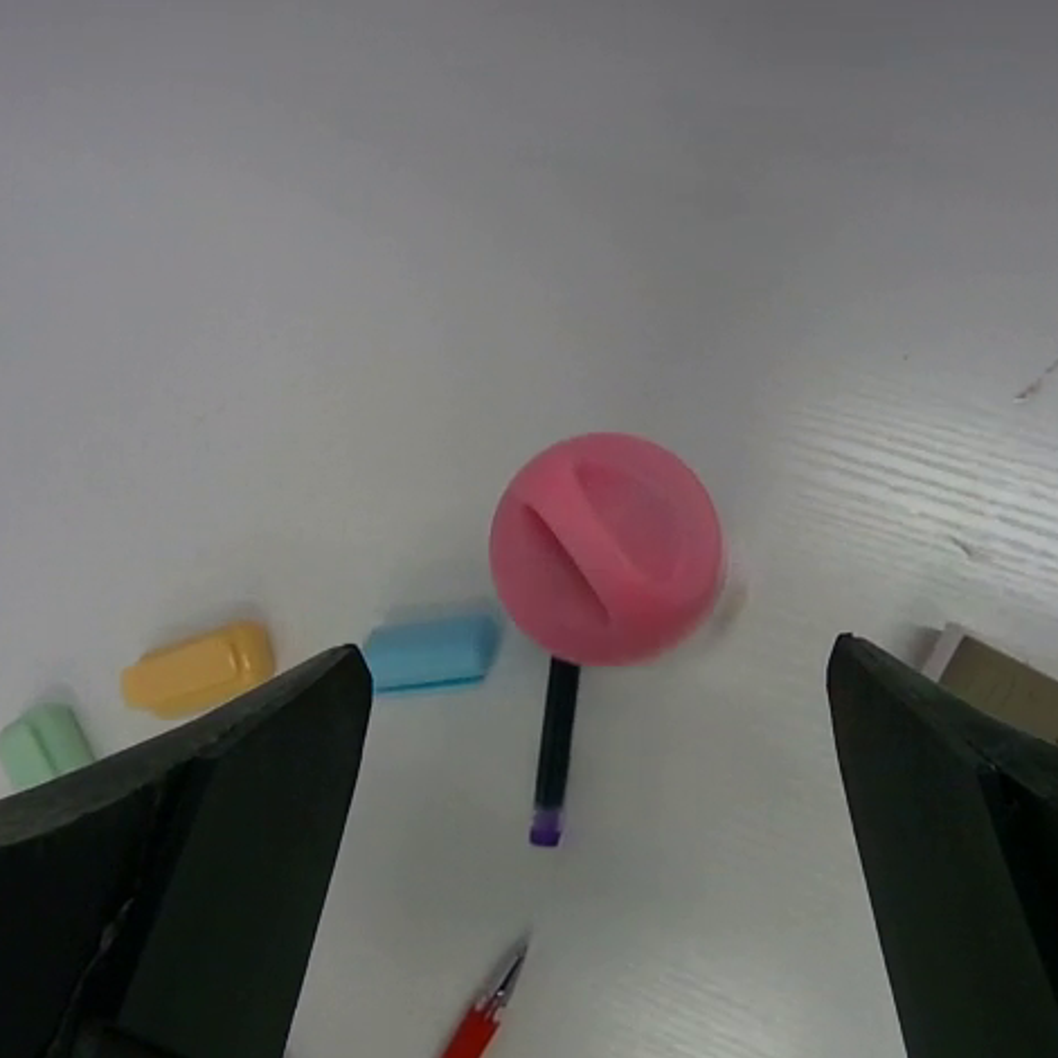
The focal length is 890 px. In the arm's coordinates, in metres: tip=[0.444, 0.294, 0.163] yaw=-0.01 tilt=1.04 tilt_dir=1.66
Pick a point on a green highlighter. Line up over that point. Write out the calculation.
Green highlighter: pixel (41, 748)
Going straight down, the gripper lands at: (603, 662)
Offset right in the picture ≈ -0.209 m
Offset up in the picture ≈ -0.023 m
Picture right, in the arm's axes = (cos(yaw), sin(yaw)) = (cos(-0.01), sin(-0.01)) = (1.000, -0.010)
Picture up, in the arm's axes = (-sin(yaw), cos(yaw)) = (0.010, 1.000)
Move = offset right × picture right + offset up × picture up = -0.209 × (1.000, -0.010) + (-0.023) × (0.010, 1.000) = (-0.209, -0.021) m
New position = tip + move = (0.444, 0.294) + (-0.209, -0.021) = (0.235, 0.273) m
Length of the move = √((-0.209)² + (-0.021)²) = 0.210 m
Lined up before the move (within 0.02 m)? 0.210 ≥ 0.02, so no
